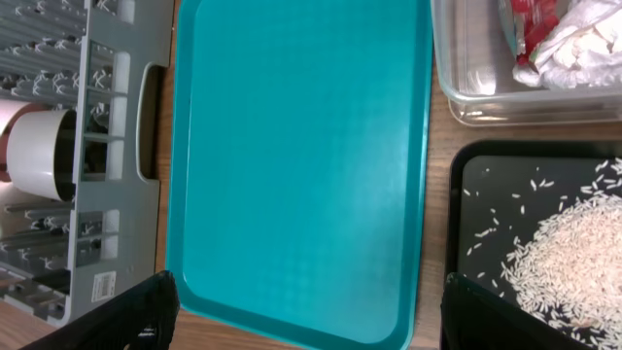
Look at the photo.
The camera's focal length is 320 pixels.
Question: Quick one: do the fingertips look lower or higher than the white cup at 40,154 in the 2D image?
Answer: Lower

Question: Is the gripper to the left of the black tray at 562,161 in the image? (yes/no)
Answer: Yes

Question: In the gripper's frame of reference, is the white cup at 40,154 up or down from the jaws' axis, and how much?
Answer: 5.4 centimeters down

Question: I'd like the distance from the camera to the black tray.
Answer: About 24.4 centimeters

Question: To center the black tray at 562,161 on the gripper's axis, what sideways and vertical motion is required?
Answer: 19.8 centimeters to the right, then 2.2 centimeters down

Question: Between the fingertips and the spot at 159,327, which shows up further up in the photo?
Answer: The fingertips

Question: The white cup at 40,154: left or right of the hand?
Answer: Left

